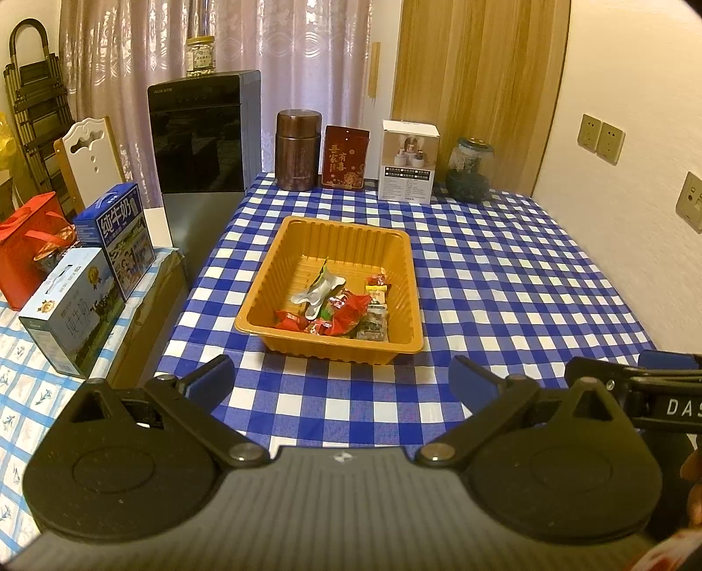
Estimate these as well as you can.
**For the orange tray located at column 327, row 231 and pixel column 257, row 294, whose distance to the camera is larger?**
The orange tray located at column 327, row 231.

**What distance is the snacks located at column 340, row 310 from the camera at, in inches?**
Approx. 16.7 inches.

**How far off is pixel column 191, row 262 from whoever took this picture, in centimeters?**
Approx. 116.0 centimeters.

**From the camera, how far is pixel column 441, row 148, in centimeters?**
Approx. 85.0 centimeters.

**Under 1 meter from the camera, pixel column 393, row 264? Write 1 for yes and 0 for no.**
1

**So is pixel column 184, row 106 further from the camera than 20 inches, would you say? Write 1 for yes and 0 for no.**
1

